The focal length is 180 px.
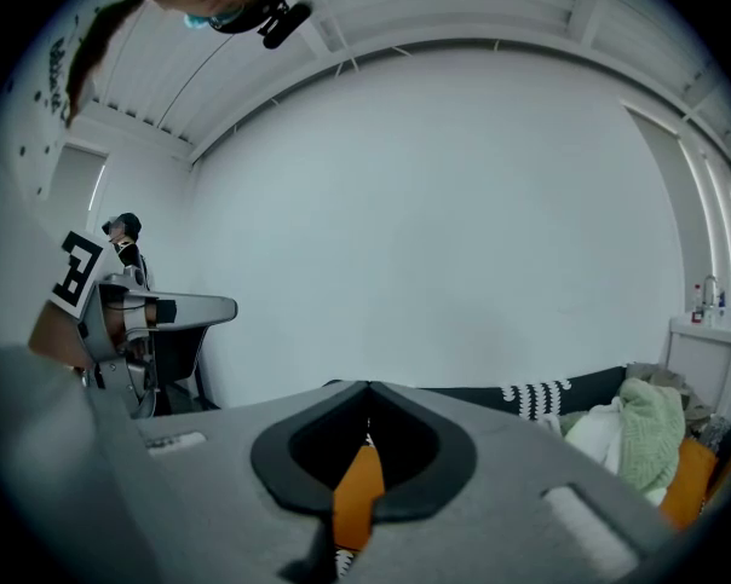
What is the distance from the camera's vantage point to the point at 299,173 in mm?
926

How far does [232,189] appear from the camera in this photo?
1158 mm

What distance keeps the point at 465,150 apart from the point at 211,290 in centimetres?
184.5

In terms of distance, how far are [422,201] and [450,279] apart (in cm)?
34.7

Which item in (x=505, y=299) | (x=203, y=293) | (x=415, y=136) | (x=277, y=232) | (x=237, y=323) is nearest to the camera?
(x=505, y=299)

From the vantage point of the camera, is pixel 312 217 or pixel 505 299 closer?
pixel 505 299

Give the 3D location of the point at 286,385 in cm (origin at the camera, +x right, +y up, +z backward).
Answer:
(-43.7, -51.3, -90.4)

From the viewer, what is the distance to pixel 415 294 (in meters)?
0.701

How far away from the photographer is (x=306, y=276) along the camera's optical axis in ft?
2.860

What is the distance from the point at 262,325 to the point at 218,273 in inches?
24.56

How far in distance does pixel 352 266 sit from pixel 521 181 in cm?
82.1

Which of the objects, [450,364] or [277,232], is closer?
[450,364]

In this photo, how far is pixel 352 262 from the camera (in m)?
0.794

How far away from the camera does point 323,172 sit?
870 millimetres

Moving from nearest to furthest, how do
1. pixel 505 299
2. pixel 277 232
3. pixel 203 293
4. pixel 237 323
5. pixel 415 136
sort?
pixel 505 299 → pixel 415 136 → pixel 277 232 → pixel 237 323 → pixel 203 293

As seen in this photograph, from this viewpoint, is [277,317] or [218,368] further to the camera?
[218,368]

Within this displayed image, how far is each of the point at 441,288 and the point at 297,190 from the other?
3.004 ft

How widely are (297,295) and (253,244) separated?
1.598 ft

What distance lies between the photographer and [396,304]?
0.725 metres

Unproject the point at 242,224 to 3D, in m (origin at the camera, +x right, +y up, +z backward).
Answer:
(-0.838, 0.459, -1.075)

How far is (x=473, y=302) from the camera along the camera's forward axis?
2.051ft

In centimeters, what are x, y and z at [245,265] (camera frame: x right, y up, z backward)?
(-76.4, 16.7, -104.0)

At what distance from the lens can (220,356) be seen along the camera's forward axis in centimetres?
113.4
